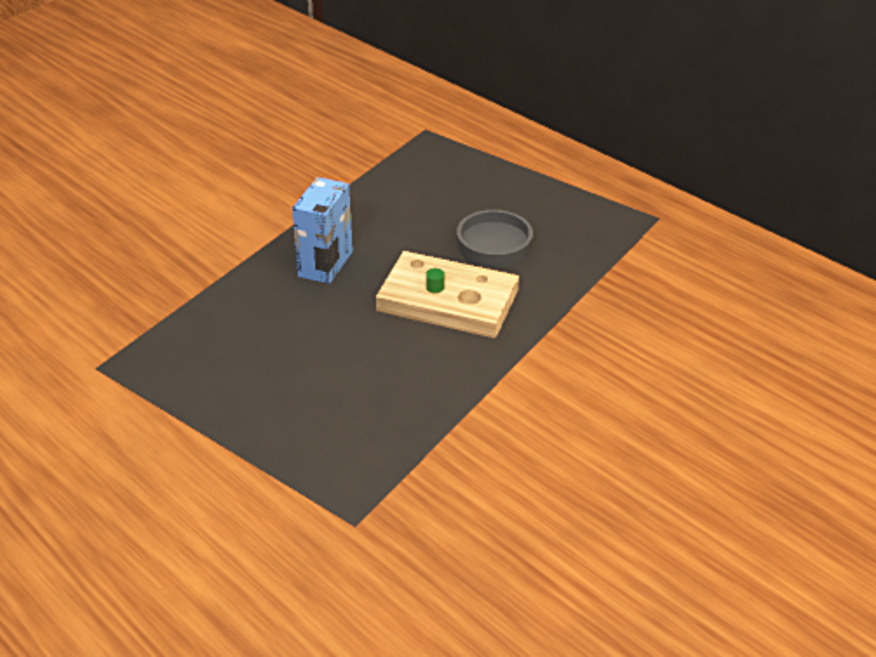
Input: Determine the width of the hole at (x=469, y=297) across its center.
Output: 0.7 inches
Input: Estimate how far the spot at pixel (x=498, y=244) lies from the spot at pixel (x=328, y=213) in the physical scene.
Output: 6.2 inches
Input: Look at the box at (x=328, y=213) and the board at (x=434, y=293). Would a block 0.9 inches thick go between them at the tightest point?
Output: Yes
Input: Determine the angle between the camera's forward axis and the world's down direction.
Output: 49°
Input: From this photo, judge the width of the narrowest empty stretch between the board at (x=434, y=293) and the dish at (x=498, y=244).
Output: 0.8 inches
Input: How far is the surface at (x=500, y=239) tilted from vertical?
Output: 90°
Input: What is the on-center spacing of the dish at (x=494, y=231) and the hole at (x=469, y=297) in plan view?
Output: 3.6 inches
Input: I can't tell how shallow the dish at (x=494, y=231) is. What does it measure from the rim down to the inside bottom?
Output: 0.4 inches
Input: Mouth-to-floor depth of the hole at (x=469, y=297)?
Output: 0.5 inches
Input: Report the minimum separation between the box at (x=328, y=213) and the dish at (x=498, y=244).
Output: 3.5 inches
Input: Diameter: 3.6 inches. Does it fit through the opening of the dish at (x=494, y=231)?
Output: No
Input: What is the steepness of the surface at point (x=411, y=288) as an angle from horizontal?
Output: 0°
